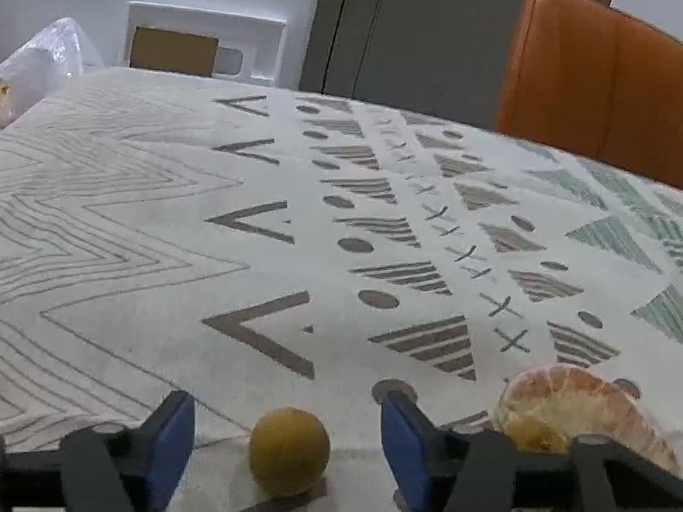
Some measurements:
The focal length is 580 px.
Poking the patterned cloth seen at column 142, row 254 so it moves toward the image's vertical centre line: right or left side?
left
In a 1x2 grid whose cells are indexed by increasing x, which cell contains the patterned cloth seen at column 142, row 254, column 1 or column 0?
column 0
